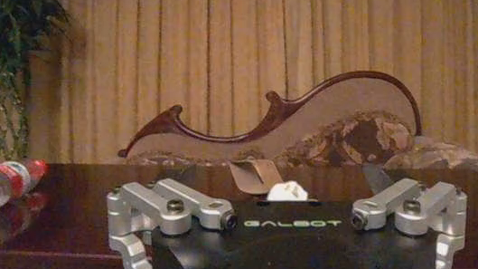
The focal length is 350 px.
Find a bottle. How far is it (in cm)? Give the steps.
Pixel: (7, 180)
Edge pixels: (3, 162), (16, 197)
Span in pixels = √((16 − 3)² + (197 − 162)²) = 37 px
Physical span ≈ 6.1 cm
Depth = focal length × physical span ÷ span in pixels = 350 × 6.1 ÷ 37 = 57.7 cm
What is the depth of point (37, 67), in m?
2.651
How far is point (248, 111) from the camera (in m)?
2.571
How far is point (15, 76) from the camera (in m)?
2.083
